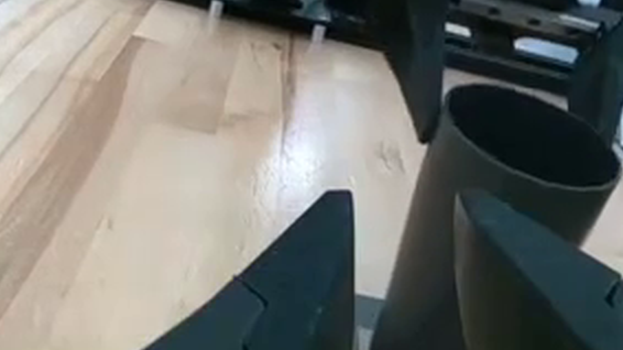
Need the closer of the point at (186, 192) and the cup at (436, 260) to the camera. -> cup at (436, 260)
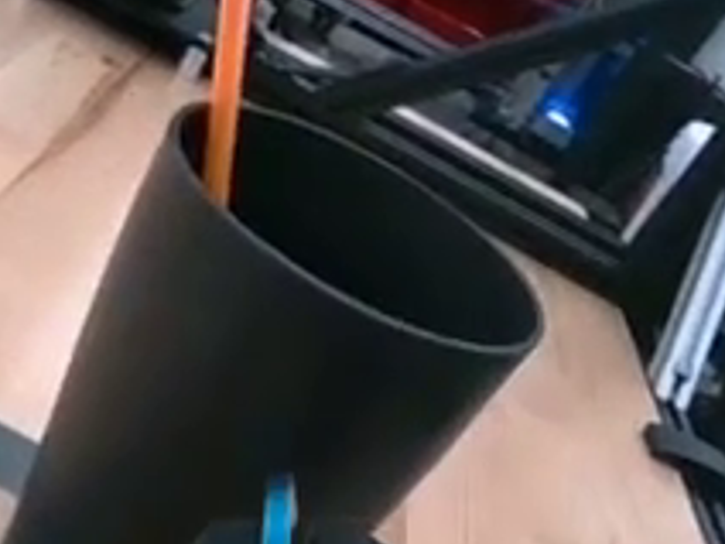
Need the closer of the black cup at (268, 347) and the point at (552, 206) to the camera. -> black cup at (268, 347)
